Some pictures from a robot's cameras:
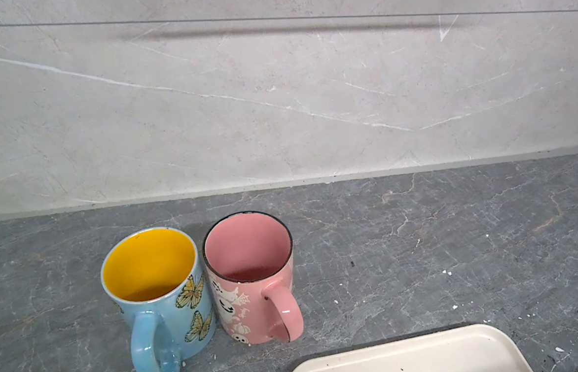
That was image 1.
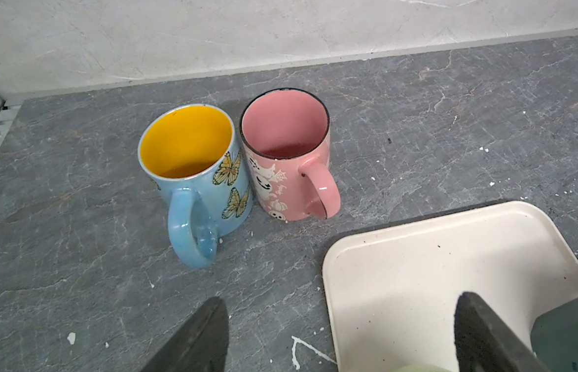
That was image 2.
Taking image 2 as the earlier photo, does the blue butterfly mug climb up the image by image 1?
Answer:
no
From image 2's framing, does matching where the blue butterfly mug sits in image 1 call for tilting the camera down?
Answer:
no
